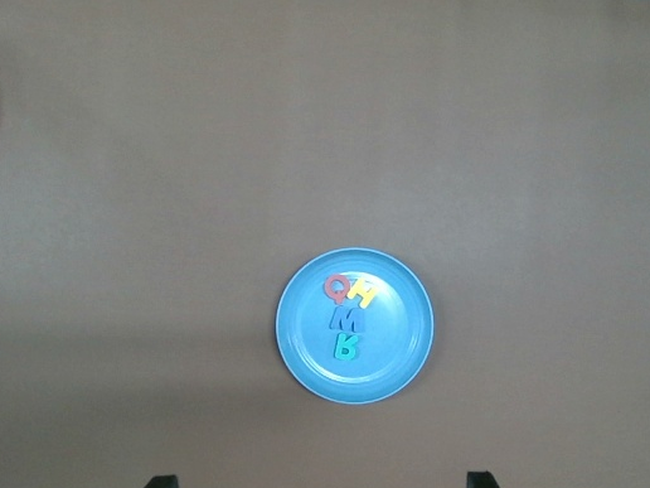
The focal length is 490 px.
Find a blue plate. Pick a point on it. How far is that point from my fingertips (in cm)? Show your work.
Where the fingertips would meet: pixel (324, 479), depth: about 16.4 cm
Blue plate: pixel (355, 309), depth: about 62.8 cm
Forward = object depth - fingertip depth = 62.8 - 16.4 = 46.4 cm
Right of the fingertips: about 1.0 cm
Down from the fingertips: about -5.0 cm
Total distance = sqrt(forward^2 + right^2 + down^2) = sqrt(46.4^2 + 1.0^2 + (-5.0)^2) = 46.7 cm
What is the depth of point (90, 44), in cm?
60.5
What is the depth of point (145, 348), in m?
0.629
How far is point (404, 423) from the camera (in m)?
0.643
